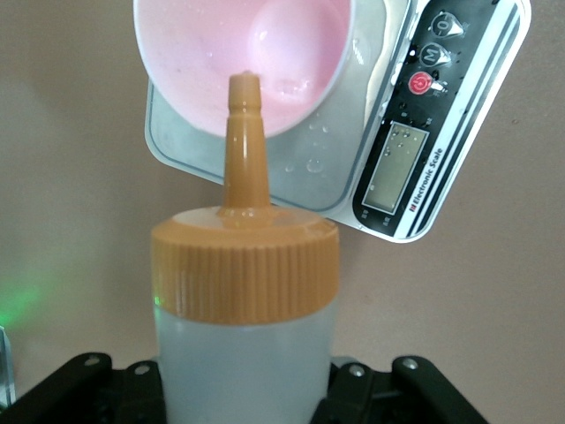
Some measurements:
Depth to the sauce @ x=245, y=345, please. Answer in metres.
0.075 m
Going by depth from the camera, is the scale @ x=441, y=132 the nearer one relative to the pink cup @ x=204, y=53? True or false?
false
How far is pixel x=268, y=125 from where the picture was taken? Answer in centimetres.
18.7 cm
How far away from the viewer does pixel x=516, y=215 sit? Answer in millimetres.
215 mm
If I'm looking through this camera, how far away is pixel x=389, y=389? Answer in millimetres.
103 mm
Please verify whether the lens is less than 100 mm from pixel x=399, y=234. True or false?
false
